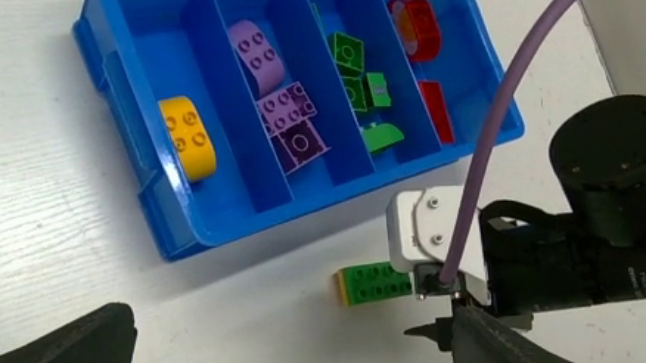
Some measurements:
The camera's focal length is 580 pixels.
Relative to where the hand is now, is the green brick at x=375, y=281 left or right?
right

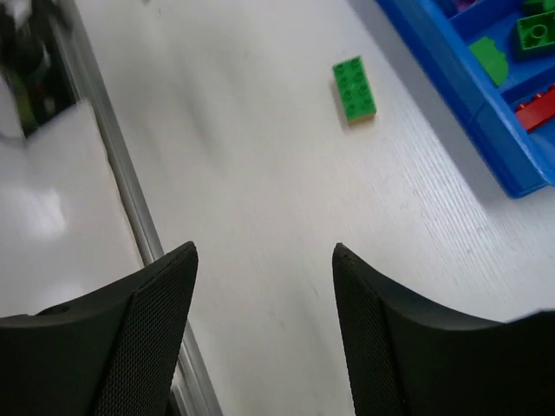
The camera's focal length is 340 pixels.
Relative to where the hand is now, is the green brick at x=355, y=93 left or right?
right

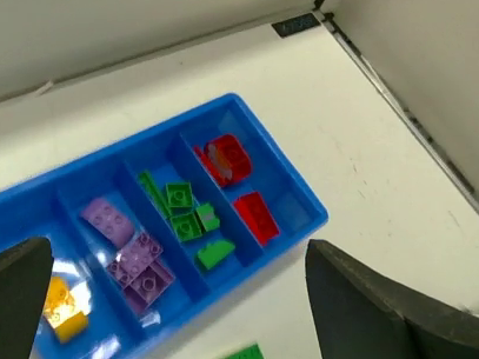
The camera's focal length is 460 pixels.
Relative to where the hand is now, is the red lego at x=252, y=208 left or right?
right

